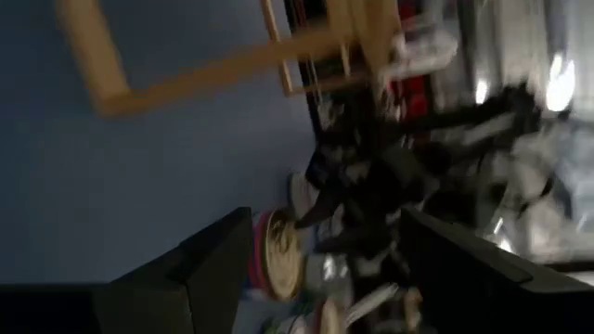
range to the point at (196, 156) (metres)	0.257
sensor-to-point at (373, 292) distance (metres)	0.695
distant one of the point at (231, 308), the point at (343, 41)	point at (343, 41)
